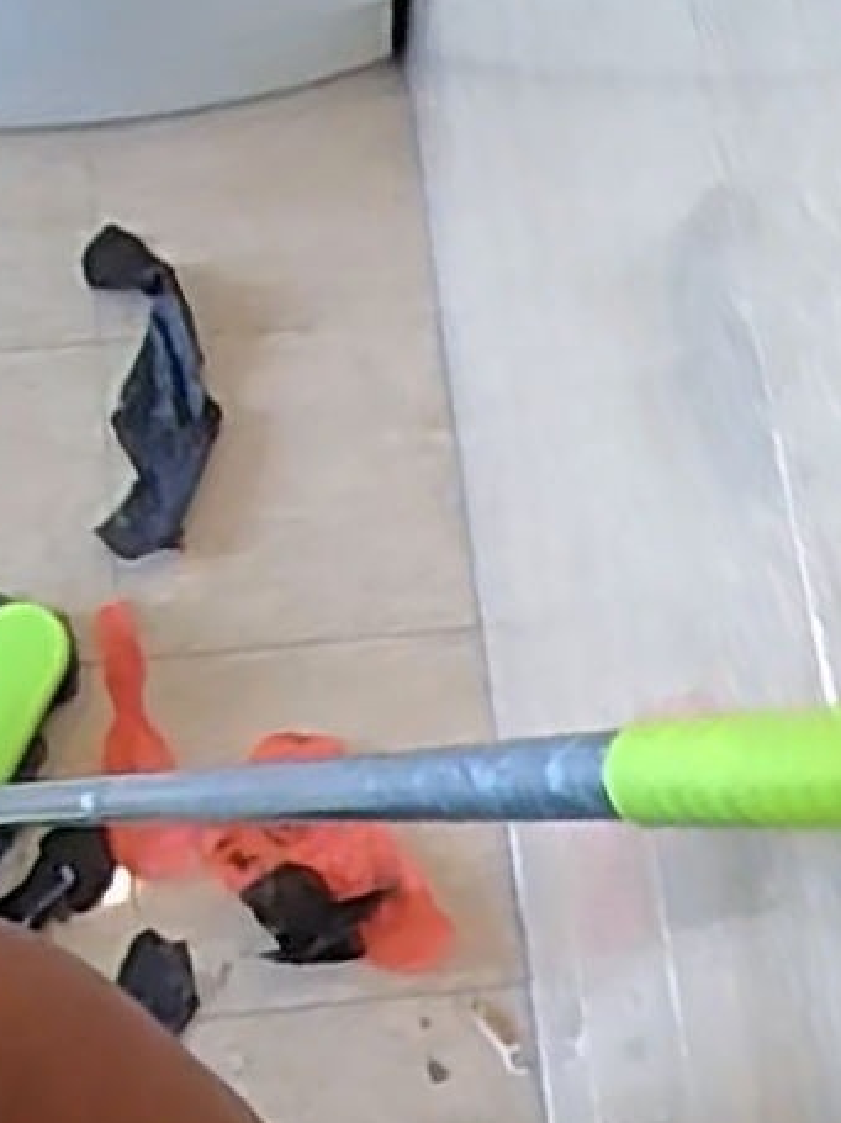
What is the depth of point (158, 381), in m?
1.369
